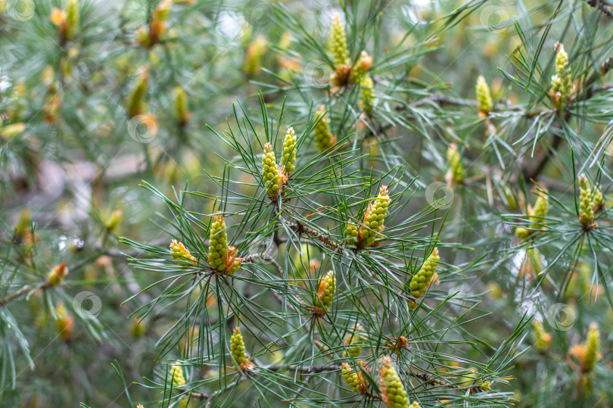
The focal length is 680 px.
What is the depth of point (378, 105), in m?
0.39
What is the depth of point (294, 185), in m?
0.30
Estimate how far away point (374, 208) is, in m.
0.29
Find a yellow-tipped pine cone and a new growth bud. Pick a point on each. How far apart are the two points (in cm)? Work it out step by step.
Yellow-tipped pine cone: pixel (374, 218), depth ≈ 29.4 cm
New growth bud: pixel (561, 79), depth ≈ 35.0 cm
Gap across the image ≈ 12.4 cm
Depth gap = 35.0 − 29.4 = 5.6 cm
Total distance = √(gap across the image² + depth gap²) = √(12.4² + 5.6²) = 13.6 cm
